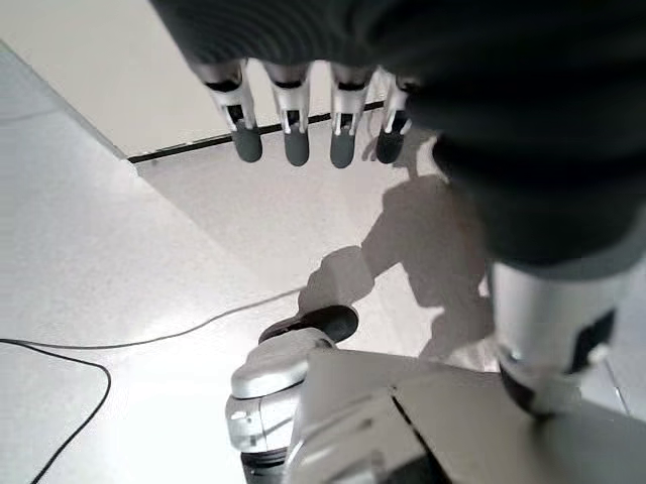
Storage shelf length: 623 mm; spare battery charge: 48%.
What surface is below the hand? A pale, smooth floor
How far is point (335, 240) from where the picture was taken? 70.3 centimetres
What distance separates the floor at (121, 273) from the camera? 68.0 centimetres
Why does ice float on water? Ice floats because it is less dense than liquid water.
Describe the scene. A robotic hand with silver fingers and dark tips hangs over a pale floor, with other pale robot parts below it. A thin dark cable curves across the floor on the left. Strong light casts shadows of the robot on the floor.
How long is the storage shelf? 623 mm
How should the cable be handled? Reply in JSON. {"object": "thin black cable", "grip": "light pinch", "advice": "Lift it gently and avoid pulling hard or bending it sharply."}
